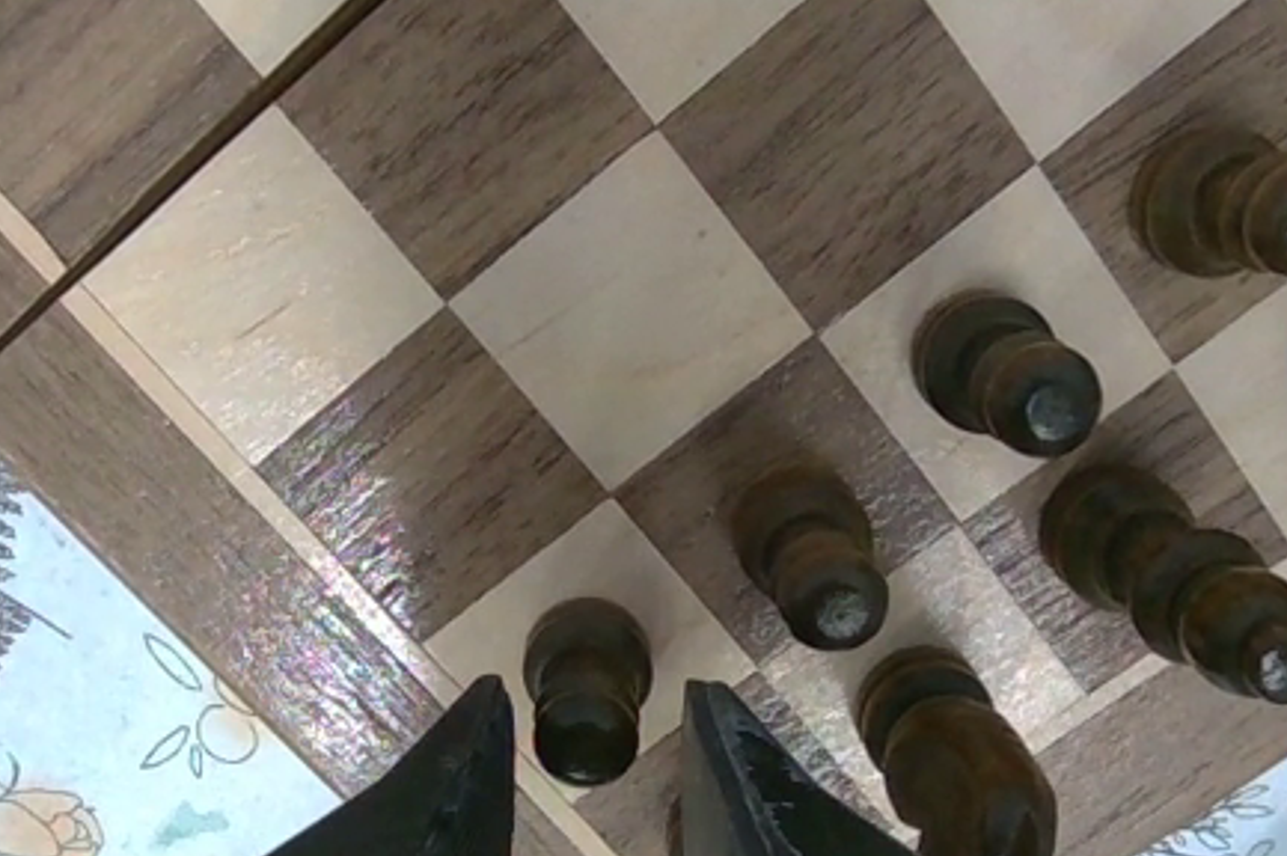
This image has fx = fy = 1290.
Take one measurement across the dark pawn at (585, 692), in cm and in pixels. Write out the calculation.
Actual size ≈ 1.5 cm
Edges: (530, 692), (649, 692)
Apparent size = 649 − 530 = 119 px
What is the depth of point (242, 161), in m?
0.142
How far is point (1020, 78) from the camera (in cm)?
14.0
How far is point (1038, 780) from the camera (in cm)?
13.3
